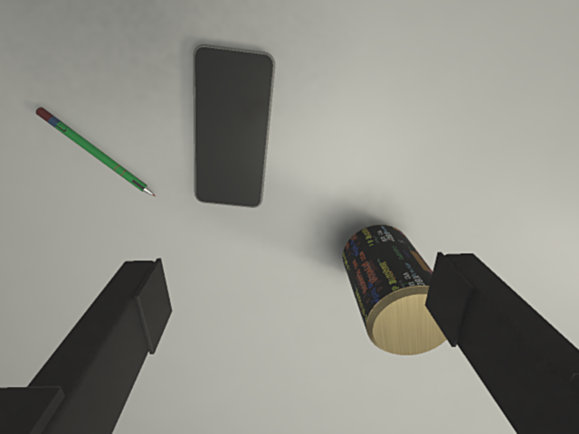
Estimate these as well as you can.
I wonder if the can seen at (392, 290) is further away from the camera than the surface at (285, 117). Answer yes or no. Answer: No
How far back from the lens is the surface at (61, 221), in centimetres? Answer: 31.7 cm
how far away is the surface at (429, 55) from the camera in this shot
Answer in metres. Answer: 0.264 m
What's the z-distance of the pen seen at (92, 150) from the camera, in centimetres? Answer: 27.8 cm
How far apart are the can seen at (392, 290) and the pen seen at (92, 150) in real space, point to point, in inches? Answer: 11.4 in
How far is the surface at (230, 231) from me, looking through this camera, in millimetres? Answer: 330 mm
